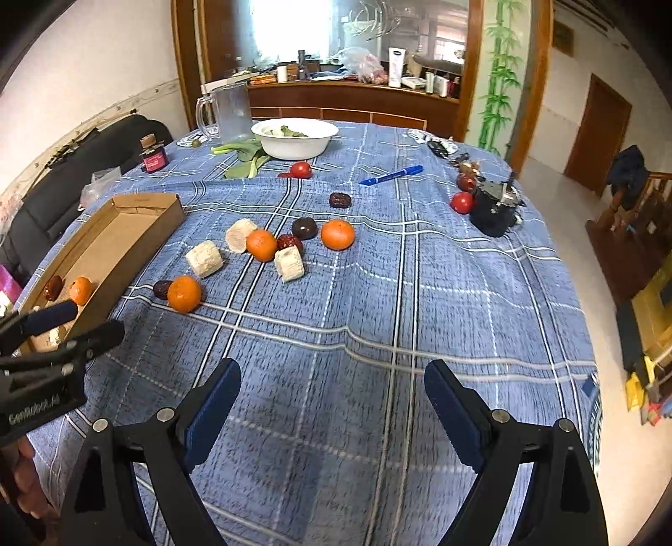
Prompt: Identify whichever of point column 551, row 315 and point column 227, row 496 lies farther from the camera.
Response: point column 551, row 315

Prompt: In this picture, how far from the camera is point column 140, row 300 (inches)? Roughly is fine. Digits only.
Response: 8

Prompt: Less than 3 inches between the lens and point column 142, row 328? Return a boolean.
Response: False

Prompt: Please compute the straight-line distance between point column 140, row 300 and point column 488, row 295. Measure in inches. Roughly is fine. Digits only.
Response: 14

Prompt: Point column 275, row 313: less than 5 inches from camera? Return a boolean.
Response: False

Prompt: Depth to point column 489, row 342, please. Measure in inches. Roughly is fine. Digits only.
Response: 7

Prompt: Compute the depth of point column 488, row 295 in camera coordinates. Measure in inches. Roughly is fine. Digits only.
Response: 9

